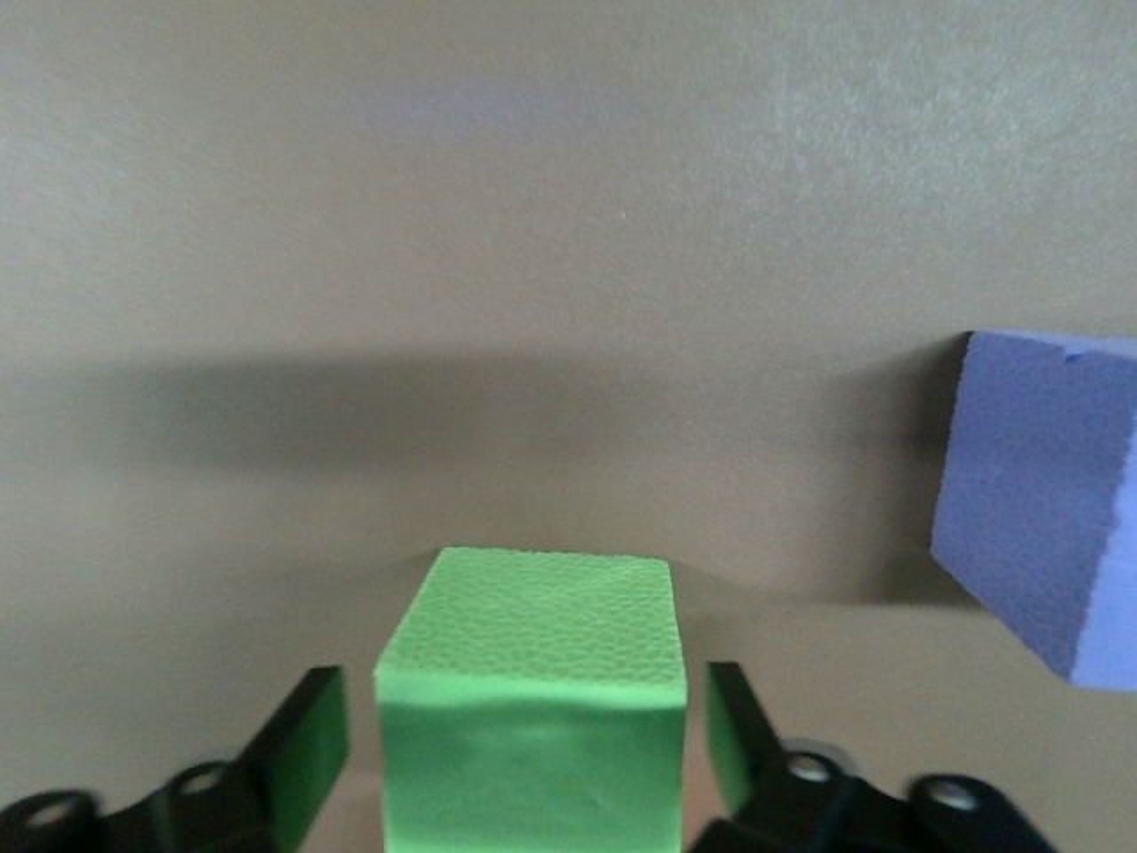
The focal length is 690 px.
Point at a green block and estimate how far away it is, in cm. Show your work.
Location: (530, 683)
Edge pixels: (377, 700), (686, 700)
Size in pixels = 686 - 377 = 309 px
True size ~ 5.7 cm
Depth = focal length * true size / size in pixels = 690 * 5.7 / 309 = 12.7 cm
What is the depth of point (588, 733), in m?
0.13
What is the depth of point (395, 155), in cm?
16.5
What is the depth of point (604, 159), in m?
0.16
